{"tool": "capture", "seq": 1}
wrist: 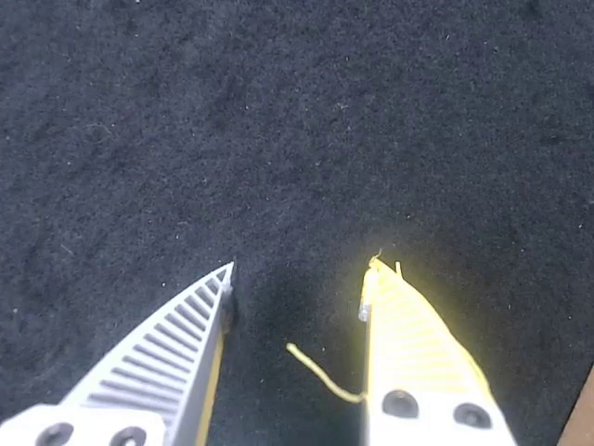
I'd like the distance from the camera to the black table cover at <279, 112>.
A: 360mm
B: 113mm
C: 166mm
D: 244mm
C
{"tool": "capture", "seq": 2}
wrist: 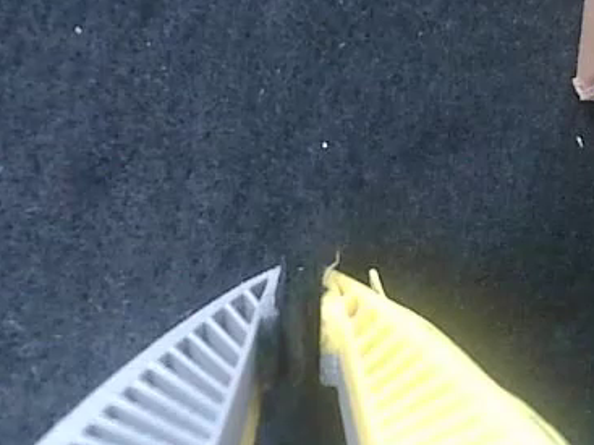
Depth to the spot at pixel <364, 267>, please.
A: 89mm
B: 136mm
B
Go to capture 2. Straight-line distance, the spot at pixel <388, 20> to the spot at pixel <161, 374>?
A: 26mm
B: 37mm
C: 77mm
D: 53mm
C
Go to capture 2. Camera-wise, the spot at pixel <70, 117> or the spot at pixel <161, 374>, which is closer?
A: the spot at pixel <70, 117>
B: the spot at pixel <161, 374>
B
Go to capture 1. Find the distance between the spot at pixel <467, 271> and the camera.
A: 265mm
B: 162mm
B
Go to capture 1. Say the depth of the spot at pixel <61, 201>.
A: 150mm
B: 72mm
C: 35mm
A
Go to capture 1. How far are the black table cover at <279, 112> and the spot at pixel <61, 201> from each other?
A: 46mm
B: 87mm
B
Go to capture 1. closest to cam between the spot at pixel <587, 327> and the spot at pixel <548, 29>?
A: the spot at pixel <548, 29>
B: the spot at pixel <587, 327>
B
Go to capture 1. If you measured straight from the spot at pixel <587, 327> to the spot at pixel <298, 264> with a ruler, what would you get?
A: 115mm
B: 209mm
A
